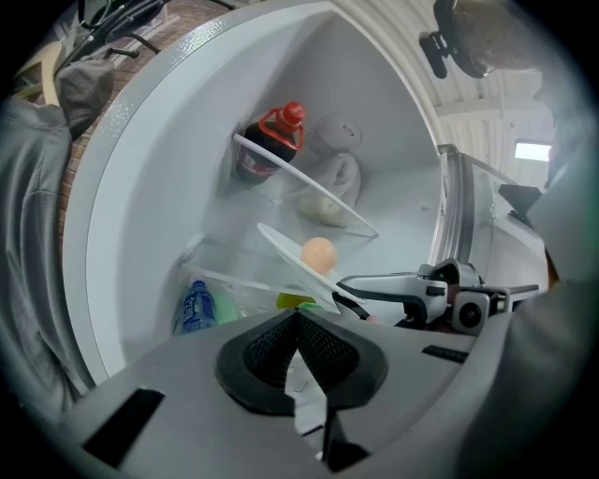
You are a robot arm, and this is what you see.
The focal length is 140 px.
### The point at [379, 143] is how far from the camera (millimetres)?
301

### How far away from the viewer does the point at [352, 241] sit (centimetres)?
44.1

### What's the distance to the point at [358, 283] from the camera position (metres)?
0.125

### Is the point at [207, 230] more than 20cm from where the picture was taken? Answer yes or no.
yes

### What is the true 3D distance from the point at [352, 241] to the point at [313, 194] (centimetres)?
19.9

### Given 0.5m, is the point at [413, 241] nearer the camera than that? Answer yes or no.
yes

